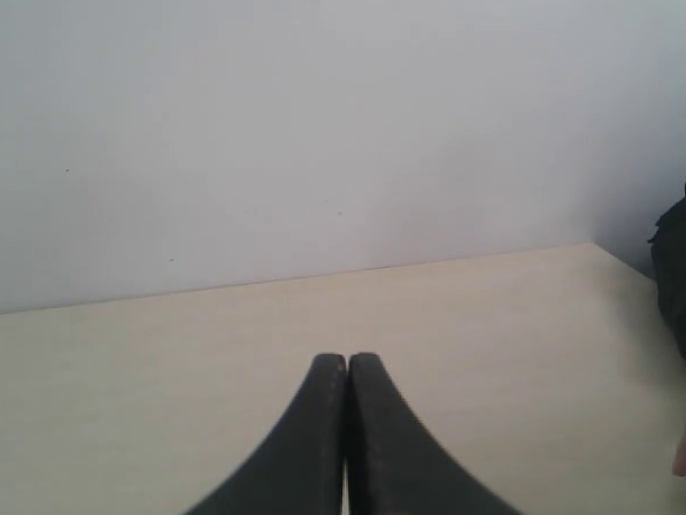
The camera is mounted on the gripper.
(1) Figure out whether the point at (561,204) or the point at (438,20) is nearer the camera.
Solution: the point at (438,20)
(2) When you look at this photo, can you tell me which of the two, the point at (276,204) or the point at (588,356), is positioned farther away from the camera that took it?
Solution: the point at (276,204)
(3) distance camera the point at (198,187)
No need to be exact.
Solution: 668 millimeters
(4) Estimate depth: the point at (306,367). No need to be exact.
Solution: 545 millimeters
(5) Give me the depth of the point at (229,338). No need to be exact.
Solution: 604 millimeters
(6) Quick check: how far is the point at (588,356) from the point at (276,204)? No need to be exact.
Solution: 380 millimeters
